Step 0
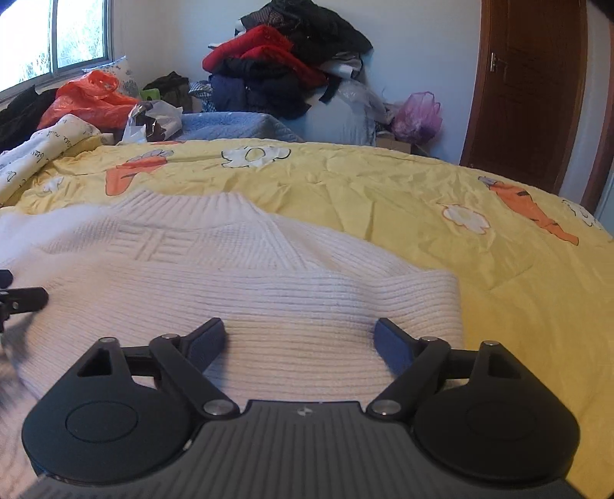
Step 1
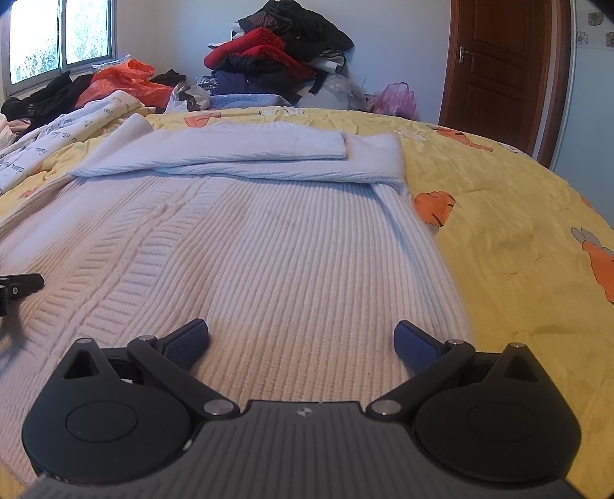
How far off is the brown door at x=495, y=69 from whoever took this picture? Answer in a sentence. From where the picture was taken, the brown door at x=495, y=69 is about 1.516 m away.
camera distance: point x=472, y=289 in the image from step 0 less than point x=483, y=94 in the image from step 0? yes
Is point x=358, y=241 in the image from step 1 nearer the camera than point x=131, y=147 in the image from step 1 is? yes
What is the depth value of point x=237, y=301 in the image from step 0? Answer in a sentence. Along the camera's viewing axis, point x=237, y=301 in the image from step 0 is 0.166 m out.
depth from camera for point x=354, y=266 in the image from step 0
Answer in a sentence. From where the picture was taken, point x=354, y=266 in the image from step 0 is about 0.199 m away.
